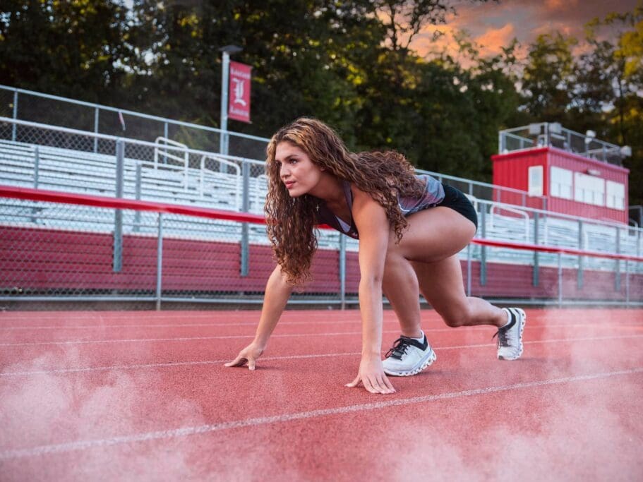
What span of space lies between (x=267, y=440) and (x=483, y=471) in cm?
72

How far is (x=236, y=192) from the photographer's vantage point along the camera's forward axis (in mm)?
10862

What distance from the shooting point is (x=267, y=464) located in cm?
206

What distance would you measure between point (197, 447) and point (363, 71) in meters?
29.9

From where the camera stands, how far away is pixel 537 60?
27.0 metres

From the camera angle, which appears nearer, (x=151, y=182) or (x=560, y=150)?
(x=151, y=182)

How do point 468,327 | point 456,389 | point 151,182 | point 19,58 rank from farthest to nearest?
point 19,58
point 151,182
point 468,327
point 456,389

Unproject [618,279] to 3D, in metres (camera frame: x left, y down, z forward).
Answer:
(-6.62, 0.85, 15.35)

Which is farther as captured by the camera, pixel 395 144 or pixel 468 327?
pixel 395 144

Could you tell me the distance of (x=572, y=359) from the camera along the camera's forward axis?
4.72 m

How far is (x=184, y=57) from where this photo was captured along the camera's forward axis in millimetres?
23505

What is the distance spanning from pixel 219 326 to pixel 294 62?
68.1 feet

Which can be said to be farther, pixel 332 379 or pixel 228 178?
pixel 228 178

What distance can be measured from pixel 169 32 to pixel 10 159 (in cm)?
1405

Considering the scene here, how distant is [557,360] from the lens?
467cm

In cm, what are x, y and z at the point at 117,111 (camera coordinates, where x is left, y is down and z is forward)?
(412, -262, 1399)

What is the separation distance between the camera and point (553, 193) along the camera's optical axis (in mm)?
24250

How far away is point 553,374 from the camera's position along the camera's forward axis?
3.97 m

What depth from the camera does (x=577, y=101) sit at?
33.6 m

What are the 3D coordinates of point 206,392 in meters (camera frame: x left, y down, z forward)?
(0.52, 0.69, 3.15)

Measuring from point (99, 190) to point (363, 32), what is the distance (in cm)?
2028

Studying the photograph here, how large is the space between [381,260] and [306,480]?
1446mm

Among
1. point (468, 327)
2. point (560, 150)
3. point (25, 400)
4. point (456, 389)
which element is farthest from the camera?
point (560, 150)
